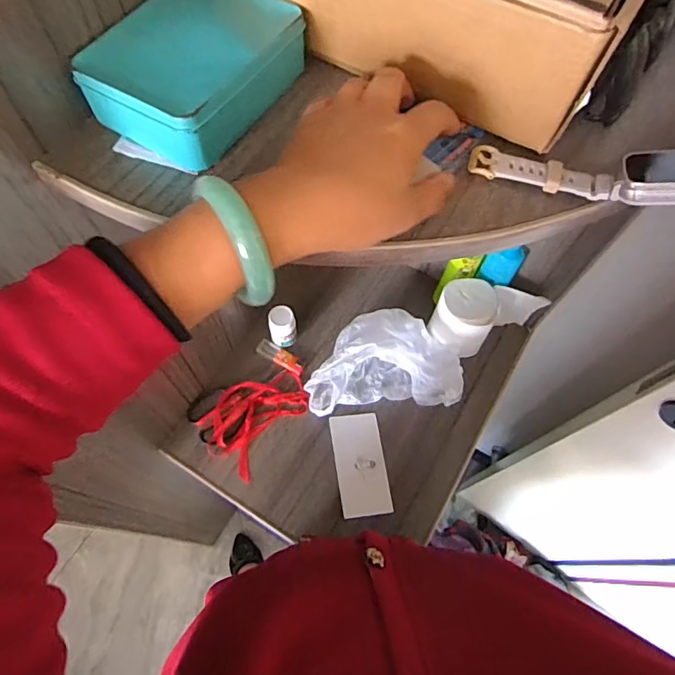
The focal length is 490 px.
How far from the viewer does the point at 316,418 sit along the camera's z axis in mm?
710

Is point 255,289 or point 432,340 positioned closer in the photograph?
point 255,289

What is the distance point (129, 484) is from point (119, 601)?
0.824m

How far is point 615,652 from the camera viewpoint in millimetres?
263

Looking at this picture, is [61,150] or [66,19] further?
[61,150]

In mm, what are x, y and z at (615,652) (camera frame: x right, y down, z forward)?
(148, 168, 263)

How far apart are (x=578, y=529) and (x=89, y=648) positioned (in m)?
1.214

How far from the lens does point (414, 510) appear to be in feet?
2.201

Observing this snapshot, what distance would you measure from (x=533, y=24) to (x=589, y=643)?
1.081ft

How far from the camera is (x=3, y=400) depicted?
0.192m

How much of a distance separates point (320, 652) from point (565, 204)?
0.956 feet

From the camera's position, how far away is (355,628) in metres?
0.272

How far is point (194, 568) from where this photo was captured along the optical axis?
4.294 ft

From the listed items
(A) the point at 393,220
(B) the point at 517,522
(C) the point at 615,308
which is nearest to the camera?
(A) the point at 393,220

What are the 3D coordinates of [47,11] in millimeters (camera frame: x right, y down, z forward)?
(-157, -177, 267)

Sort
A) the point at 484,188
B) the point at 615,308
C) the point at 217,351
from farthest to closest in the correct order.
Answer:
the point at 615,308, the point at 217,351, the point at 484,188

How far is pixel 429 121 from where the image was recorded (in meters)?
0.277

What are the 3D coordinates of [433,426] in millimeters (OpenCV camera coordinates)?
(140, 130, 716)

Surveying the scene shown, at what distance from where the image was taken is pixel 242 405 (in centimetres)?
71.0

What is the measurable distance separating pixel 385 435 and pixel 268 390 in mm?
182

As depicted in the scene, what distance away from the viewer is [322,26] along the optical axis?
0.322m

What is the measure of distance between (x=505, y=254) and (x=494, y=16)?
1.365ft

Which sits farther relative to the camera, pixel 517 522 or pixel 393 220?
pixel 517 522
